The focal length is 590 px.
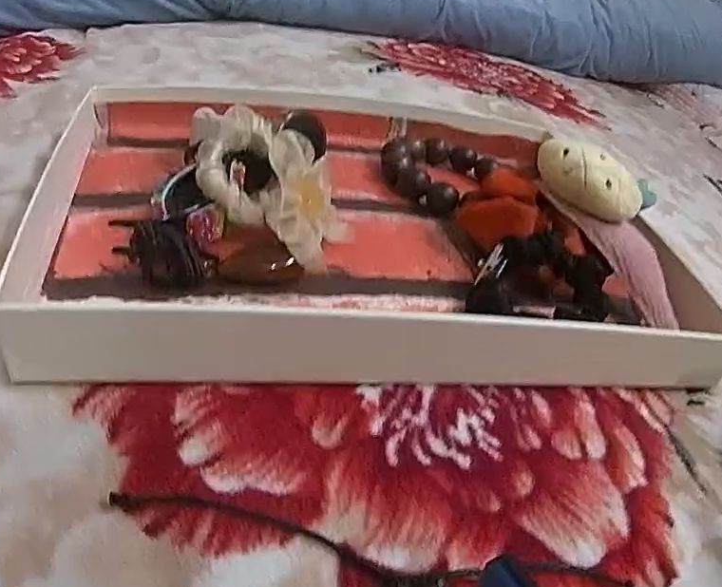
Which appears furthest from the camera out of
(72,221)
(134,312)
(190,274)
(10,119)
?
(10,119)

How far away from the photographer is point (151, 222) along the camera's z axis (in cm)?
22.6

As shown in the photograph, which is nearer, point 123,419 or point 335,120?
point 123,419

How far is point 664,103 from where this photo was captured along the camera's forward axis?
33.43 inches

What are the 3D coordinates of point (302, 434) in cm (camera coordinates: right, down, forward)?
(-1.9, 4.7, 19.4)

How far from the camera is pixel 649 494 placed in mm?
207

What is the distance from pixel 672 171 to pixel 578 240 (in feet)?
1.191

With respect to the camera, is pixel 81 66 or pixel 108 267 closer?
pixel 108 267

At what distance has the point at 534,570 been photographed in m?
0.167

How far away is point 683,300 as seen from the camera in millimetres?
300

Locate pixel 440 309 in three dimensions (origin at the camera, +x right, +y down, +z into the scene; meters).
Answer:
(0.035, 0.006, 0.262)

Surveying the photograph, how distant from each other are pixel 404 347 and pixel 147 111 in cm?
25.5

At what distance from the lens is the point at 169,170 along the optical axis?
0.322m

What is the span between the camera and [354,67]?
580 millimetres

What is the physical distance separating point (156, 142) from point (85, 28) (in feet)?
1.395

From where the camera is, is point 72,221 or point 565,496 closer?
point 565,496

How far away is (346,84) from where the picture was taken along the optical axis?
1.671ft

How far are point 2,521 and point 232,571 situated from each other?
0.071 m

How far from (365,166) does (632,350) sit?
204 millimetres

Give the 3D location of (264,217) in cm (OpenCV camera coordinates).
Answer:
(-4.1, -3.3, 25.2)

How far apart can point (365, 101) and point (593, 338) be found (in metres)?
0.244

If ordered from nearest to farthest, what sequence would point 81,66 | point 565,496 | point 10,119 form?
point 565,496 → point 10,119 → point 81,66

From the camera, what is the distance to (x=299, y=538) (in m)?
0.160
